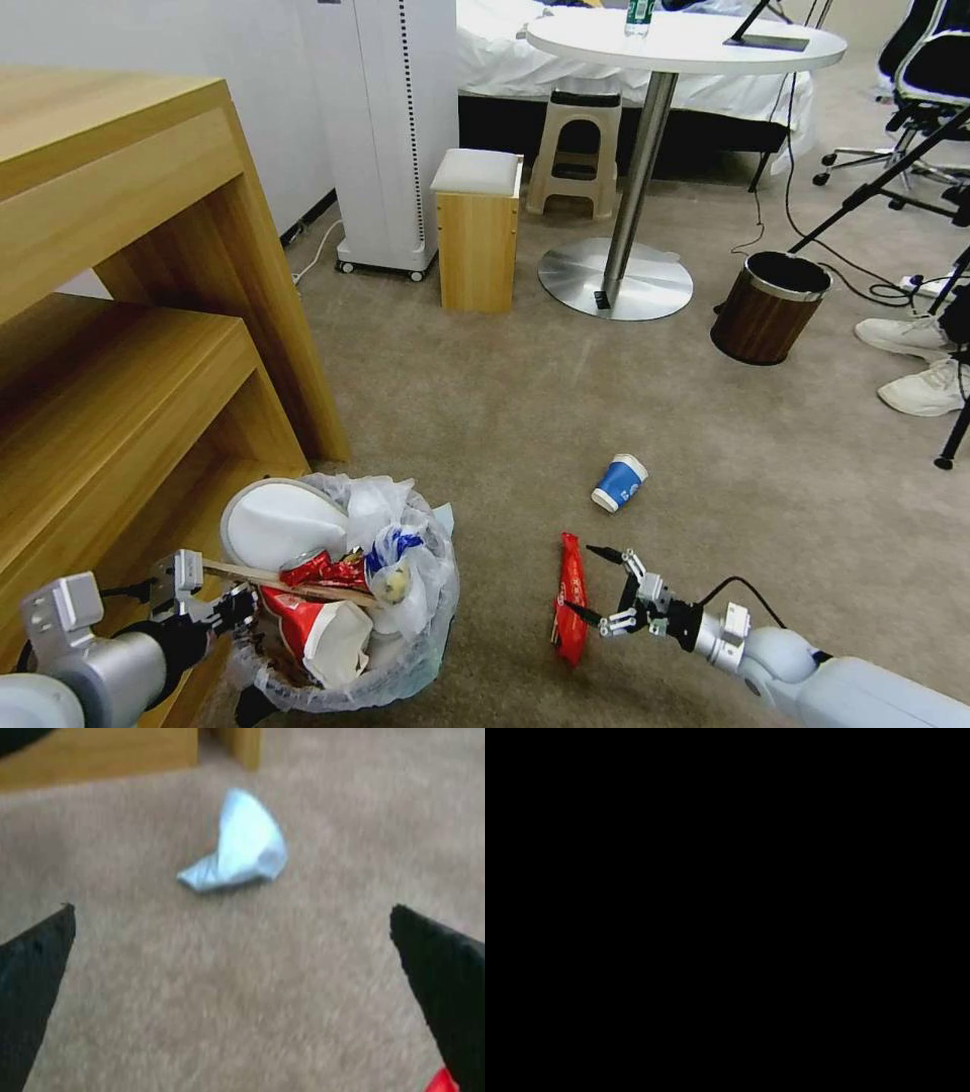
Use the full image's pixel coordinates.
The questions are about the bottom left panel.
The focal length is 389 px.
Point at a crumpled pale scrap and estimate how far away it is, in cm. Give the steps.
Position in the image: (239, 846)
Edge pixels: (218, 839), (278, 875)
Apparent size = sqrt((278 - 218)^2 + (875 - 839)^2) = 70 px
Physical size: about 8.0 cm
Distance = focal length * physical size / apparent size = 389 * 8.0 / 70 = 44.5 cm
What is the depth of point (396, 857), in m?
0.491
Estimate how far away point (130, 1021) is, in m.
0.313
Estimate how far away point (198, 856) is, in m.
0.488
